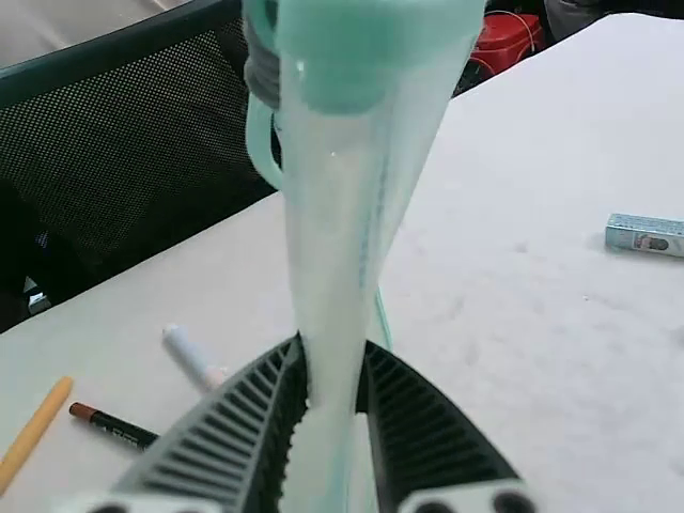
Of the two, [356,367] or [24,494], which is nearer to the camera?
[356,367]

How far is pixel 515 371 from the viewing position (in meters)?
0.238

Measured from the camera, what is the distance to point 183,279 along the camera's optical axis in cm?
36.2

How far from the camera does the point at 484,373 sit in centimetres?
24.2

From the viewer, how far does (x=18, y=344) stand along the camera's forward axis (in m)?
0.369

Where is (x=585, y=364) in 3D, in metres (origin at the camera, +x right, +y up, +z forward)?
(0.116, -0.050, 0.231)

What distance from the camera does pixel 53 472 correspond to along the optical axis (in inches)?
10.80

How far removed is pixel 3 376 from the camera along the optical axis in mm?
347

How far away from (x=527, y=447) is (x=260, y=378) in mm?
153

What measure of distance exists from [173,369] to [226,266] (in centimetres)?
8.6

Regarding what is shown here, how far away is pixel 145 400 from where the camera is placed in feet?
0.956

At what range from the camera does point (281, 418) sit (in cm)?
10.4

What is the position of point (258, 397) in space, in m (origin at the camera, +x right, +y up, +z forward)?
(-0.018, -0.029, 0.103)

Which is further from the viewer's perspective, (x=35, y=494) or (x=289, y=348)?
(x=35, y=494)

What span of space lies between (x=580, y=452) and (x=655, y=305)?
92 mm

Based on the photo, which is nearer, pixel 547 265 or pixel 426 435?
pixel 426 435

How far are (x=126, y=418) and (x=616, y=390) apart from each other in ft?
0.861

